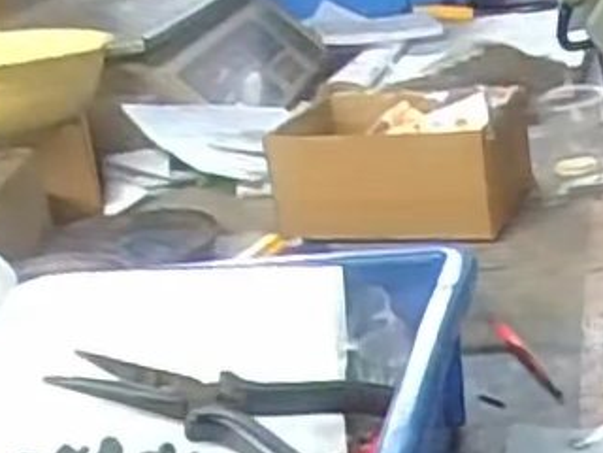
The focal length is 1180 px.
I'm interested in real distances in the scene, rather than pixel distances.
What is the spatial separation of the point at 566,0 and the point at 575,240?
0.18 meters

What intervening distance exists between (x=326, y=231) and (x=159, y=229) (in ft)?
0.41

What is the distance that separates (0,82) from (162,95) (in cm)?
17.3

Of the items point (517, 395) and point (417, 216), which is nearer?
point (517, 395)

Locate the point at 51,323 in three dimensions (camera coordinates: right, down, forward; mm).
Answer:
(-109, 43, 531)

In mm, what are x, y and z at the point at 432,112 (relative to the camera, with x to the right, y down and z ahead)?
(88, -77, 797)

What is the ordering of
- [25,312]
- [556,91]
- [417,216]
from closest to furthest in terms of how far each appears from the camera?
1. [25,312]
2. [417,216]
3. [556,91]

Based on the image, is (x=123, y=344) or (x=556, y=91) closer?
(x=123, y=344)

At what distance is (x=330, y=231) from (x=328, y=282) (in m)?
0.24

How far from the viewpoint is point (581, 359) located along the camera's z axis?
22.12 inches

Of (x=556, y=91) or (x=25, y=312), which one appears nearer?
(x=25, y=312)

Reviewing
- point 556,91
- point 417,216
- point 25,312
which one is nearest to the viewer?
point 25,312

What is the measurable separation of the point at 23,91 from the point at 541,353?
425 millimetres

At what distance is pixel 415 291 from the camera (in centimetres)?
52.3

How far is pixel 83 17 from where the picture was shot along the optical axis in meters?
1.31

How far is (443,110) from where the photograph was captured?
78.5 centimetres

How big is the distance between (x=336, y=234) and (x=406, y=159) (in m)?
0.08

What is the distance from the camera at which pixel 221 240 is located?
812 mm

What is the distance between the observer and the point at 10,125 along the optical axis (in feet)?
2.78

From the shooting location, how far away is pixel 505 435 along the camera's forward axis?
506 millimetres

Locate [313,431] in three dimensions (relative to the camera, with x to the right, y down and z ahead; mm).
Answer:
(5, 85, 491)

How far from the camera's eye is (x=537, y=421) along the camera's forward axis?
1.677 feet

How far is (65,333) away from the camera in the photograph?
53.1 centimetres
